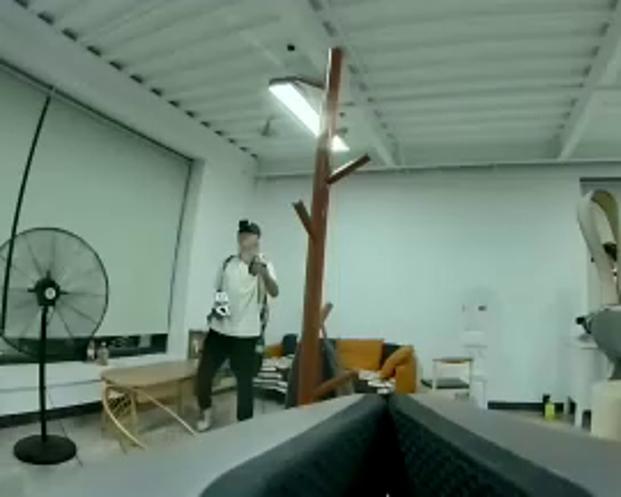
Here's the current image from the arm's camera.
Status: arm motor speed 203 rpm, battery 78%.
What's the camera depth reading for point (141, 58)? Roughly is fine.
3.5 m

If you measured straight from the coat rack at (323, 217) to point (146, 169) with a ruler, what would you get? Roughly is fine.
4.6 m

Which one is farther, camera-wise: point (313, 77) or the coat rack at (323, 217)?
point (313, 77)

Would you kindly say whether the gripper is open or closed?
Sorry, I can't tell for certain.

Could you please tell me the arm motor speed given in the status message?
203 rpm

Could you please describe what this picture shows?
The picture shows a person in a white top and dark trousers standing in a white-walled room with a wooden coat rack, a black standing fan, a low table and an orange sofa.

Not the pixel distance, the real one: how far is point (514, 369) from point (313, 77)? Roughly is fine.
4.5 m

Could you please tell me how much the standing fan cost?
Sorry, the photo can't tell me its price.

